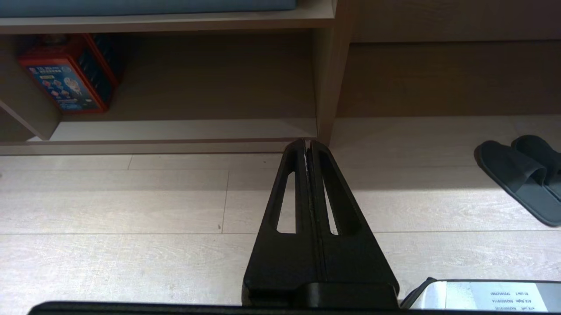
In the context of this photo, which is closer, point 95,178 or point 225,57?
point 95,178

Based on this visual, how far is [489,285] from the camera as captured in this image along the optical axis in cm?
43.3

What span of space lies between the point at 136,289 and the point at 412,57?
1.169 metres

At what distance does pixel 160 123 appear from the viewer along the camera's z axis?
0.846m

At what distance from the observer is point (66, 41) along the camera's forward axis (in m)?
0.758

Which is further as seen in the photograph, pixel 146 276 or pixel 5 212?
pixel 5 212

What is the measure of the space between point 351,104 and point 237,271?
25.03 inches

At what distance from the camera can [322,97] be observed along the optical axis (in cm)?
69.3

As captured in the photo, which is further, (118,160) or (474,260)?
(118,160)

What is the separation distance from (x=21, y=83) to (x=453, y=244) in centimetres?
118.3

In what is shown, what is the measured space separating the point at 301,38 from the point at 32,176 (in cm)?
97.0

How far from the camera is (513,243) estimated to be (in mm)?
710

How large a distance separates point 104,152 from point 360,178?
77.1 centimetres

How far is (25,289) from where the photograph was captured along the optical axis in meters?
0.671

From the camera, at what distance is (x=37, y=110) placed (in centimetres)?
78.3

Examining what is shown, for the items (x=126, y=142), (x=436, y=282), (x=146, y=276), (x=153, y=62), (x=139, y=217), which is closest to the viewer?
(x=436, y=282)

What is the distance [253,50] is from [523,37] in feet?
3.450

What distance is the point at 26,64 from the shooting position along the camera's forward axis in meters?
0.727

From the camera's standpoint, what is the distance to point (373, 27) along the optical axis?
1.083 metres

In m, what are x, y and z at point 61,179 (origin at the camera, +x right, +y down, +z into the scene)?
(-0.651, 0.057, 0.833)

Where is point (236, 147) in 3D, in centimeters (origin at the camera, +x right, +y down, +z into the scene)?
(-13.7, -3.9, 84.9)

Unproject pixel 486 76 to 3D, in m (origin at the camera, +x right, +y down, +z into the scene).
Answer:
(0.734, -0.301, 1.021)

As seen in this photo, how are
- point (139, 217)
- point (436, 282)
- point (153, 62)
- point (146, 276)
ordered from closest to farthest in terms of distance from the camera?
point (436, 282)
point (146, 276)
point (139, 217)
point (153, 62)
